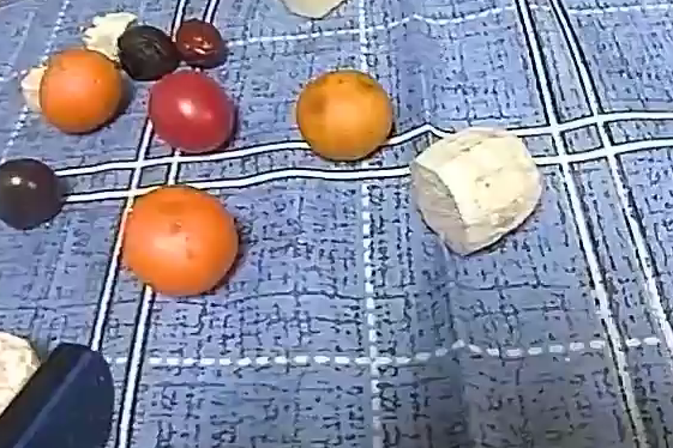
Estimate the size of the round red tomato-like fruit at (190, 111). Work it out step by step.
Actual span ≈ 2.6 cm
Endpoints: (163, 139), (218, 85)
Span in the image = √((218 − 163)² + (139 − 85)²) = 77 px
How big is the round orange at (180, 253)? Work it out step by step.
Actual span ≈ 3.0 cm
Endpoints: (180, 186), (180, 295)
Span in the image = 295 − 186 = 109 px
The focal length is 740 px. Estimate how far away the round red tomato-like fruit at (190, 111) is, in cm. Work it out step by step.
Depth = focal length × actual span ÷ span in the image = 740 × 2.6 ÷ 77 = 25.0 cm
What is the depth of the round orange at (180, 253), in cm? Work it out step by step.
Depth = focal length × actual span ÷ span in the image = 740 × 3.0 ÷ 109 = 20.4 cm
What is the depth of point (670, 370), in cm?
16.8
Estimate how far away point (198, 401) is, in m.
0.17
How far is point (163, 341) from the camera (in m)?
0.19
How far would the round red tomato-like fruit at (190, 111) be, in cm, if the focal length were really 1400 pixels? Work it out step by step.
Depth = focal length × actual span ÷ span in the image = 1400 × 2.6 ÷ 77 = 47.3 cm
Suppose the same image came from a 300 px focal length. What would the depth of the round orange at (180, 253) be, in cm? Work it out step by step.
Depth = focal length × actual span ÷ span in the image = 300 × 3.0 ÷ 109 = 8.3 cm
